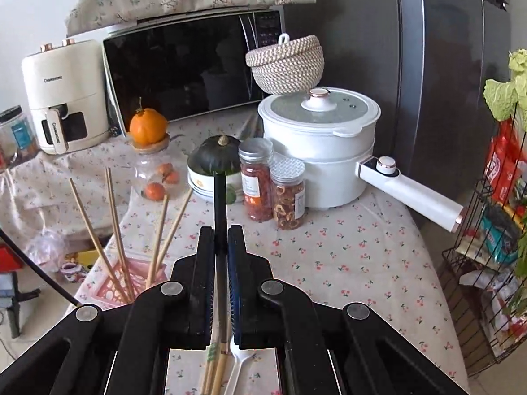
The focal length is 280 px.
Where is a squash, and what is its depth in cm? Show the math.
Position in the image: (147, 128)
Edge pixels: (137, 145), (157, 112)
Size in pixels = sqrt((157 - 137)^2 + (145 - 112)^2) = 39 px
Real size ≈ 7.9 cm
Distance = focal length * real size / size in pixels = 280 * 7.9 / 39 = 56.7 cm
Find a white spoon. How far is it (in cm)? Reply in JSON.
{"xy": [239, 355], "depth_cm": 28.4}
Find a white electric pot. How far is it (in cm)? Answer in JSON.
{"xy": [324, 126], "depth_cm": 40.8}
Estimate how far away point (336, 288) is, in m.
0.35
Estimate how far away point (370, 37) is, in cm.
56.9
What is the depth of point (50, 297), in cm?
71.1
